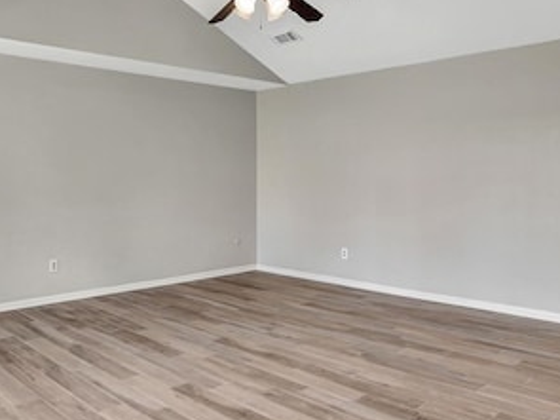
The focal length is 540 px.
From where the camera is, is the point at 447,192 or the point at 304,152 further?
the point at 304,152

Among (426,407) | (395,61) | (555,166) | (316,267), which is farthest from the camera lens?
(316,267)

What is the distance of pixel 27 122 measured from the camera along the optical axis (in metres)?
5.49

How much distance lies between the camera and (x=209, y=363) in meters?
4.00

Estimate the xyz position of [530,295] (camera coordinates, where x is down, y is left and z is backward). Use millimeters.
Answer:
(787, -2365, -5163)

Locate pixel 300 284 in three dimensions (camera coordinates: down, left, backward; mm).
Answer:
(889, -263, -6775)

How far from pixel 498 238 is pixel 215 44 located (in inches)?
147

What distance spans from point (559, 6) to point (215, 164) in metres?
4.40

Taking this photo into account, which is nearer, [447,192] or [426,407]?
[426,407]

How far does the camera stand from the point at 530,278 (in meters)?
5.15

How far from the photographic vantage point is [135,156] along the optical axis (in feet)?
20.9

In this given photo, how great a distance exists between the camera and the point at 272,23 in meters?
5.79

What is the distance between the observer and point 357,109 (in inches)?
251

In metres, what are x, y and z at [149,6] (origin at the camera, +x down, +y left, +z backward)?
(-2.15, 1.38, -5.56)

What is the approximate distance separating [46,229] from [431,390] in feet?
13.6

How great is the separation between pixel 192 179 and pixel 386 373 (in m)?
3.96

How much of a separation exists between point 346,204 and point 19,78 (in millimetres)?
3848

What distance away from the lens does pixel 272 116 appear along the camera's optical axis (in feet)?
24.3

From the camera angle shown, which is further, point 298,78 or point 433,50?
point 298,78

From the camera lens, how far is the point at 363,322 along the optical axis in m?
5.09

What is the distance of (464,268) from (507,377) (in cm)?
201

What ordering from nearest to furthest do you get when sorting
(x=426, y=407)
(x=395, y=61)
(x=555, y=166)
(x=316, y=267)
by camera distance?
(x=426, y=407), (x=555, y=166), (x=395, y=61), (x=316, y=267)

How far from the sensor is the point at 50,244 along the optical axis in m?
5.75
